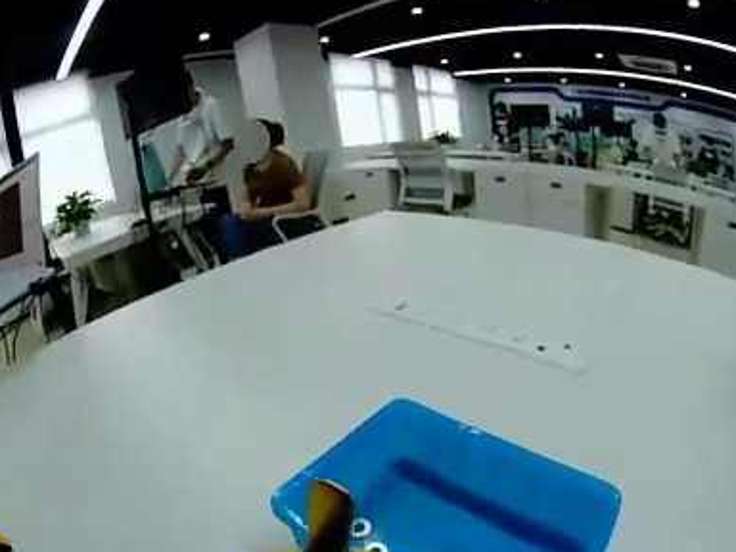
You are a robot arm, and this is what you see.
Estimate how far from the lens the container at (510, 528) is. 0.208 meters.
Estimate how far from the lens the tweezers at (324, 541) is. 0.074 meters.
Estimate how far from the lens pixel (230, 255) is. 2.160 meters.
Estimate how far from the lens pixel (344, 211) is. 3.643 meters.
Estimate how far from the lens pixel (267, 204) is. 2.203 meters.
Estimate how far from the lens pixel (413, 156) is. 2.876 meters.
